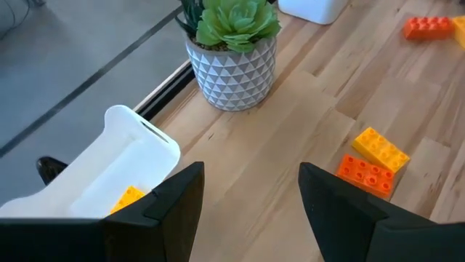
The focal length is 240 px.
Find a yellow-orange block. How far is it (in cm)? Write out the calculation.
Pixel: (370, 144)
Opposite edges: (372, 162), (388, 141)
Apparent span = √((388 - 372)² + (162 - 141)²) = 26 px
True span ≈ 3.6 cm
Depth = focal length · true span / apparent span = 240 · 3.6 / 26 = 33.2 cm
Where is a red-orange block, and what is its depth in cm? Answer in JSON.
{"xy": [370, 177], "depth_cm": 29.5}
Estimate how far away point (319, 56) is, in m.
0.432
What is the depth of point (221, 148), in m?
0.363
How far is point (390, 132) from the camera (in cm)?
34.6
